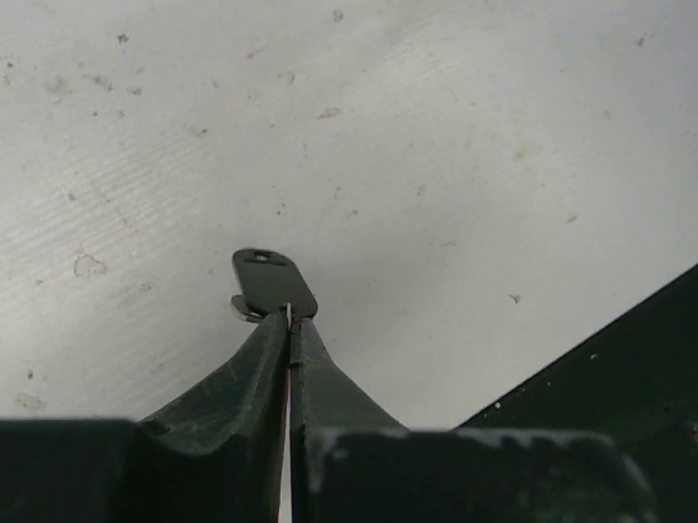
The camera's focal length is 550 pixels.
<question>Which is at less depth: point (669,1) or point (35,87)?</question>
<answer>Point (35,87)</answer>
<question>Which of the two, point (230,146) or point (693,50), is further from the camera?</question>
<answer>Point (693,50)</answer>
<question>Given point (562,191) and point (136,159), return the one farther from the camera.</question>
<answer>Point (562,191)</answer>
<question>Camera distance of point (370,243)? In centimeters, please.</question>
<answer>24.9 cm</answer>
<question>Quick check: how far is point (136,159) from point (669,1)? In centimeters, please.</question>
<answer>28.5 cm</answer>
